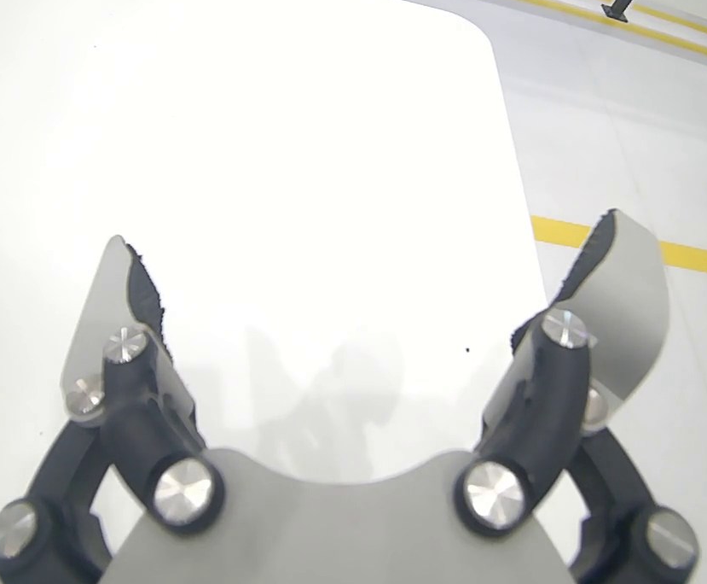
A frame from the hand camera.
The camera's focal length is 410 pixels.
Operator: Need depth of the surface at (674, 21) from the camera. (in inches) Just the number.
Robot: 82.5
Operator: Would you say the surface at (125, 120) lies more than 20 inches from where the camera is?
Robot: No.
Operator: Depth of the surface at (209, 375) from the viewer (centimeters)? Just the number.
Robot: 20.4
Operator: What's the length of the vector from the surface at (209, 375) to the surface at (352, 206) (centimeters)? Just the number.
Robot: 13.0
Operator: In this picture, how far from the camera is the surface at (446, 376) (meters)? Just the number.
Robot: 0.228
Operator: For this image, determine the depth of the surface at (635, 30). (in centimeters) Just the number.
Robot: 197.3
